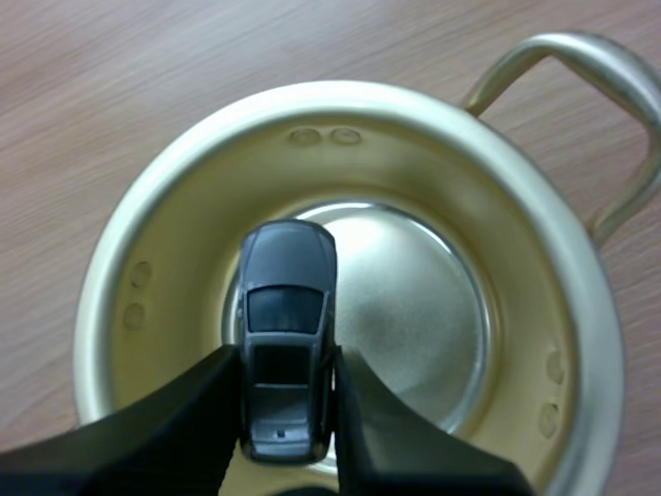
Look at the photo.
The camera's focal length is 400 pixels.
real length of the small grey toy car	6 centimetres
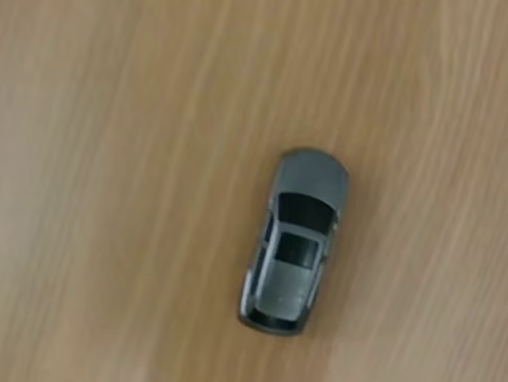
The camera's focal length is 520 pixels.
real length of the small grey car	7 centimetres
